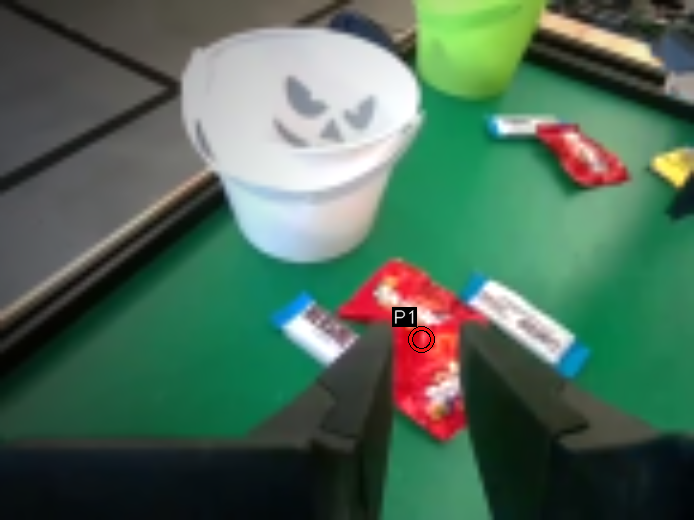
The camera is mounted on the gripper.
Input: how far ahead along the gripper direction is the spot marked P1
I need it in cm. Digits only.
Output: 17.1
